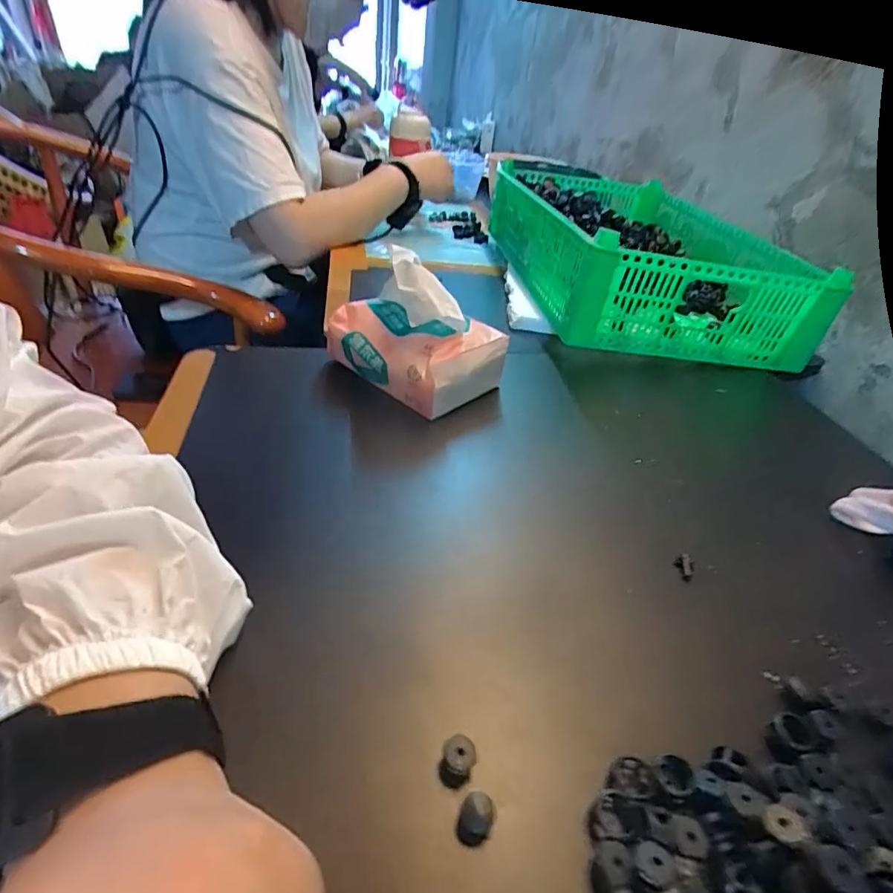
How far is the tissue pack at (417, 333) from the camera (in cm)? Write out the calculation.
Edge pixels: (352, 301), (470, 402)
Physical span ≈ 13.7 cm
Span in pixels = sqrt((470 - 352)^2 + (402 - 301)^2) = 155 px
Focal length ≈ 510 px
Distance from the camera = focal length * physical span / span in pixels = 510 * 13.7 / 155 = 45.1 cm
